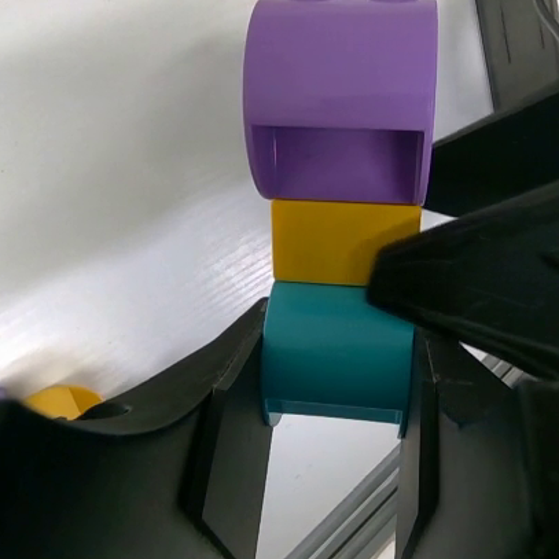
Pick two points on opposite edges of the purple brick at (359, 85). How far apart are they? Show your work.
Real size ≈ 3.2 cm
Edges: (245, 81), (434, 88)
Size in pixels = √((434 - 245)² + (88 - 81)²) = 189 px
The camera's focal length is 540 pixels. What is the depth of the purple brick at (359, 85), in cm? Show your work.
Depth = focal length × real size / size in pixels = 540 × 3.2 / 189 = 9.1 cm
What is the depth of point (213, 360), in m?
0.099
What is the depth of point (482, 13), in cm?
28.4
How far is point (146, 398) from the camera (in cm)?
8.0
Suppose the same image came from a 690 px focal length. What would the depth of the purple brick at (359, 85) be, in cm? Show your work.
Depth = focal length × real size / size in pixels = 690 × 3.2 / 189 = 11.7 cm
